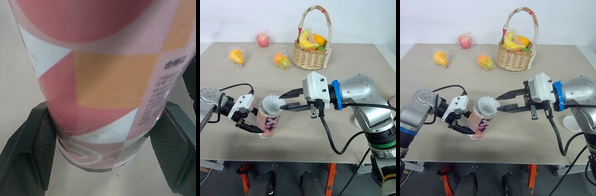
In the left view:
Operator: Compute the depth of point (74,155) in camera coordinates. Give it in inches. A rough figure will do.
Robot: 3 in
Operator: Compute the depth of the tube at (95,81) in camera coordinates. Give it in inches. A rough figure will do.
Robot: 2 in
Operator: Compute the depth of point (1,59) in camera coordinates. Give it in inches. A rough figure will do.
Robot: 6 in
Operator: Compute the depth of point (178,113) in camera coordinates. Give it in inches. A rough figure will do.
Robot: 3 in
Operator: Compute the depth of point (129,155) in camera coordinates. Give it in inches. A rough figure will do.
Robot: 3 in
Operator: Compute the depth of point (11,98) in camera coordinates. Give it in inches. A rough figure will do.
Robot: 5 in
